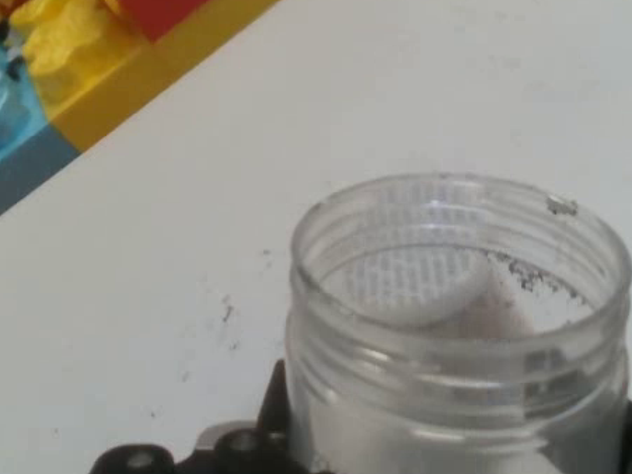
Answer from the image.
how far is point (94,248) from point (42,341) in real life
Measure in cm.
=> Straight line: 7.8 cm.
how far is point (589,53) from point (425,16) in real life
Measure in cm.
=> Straight line: 12.9 cm.
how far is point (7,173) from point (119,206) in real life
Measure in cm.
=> Straight line: 36.0 cm.
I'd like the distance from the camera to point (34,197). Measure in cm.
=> I'd say 68.7 cm.
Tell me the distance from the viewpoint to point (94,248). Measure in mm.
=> Maybe 617 mm.
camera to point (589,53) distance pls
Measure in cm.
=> Close to 51.9 cm.
